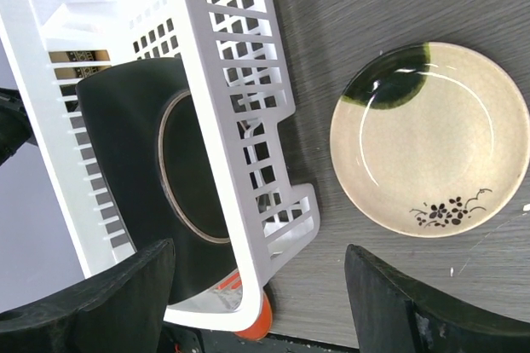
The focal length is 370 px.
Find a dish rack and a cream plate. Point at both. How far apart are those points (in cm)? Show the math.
Dish rack: at (67, 37), depth ≈ 44.4 cm
Cream plate: at (431, 136), depth ≈ 29.1 cm
Gap in the image plane ≈ 40.1 cm
Depth gap = 44.4 − 29.1 = 15.3 cm
Straight-line distance = √(gap in the image plane² + depth gap²) = √(40.1² + 15.3²) = 42.9 cm
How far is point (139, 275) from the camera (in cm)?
10.7
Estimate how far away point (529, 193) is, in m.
0.264
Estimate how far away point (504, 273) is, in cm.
29.0
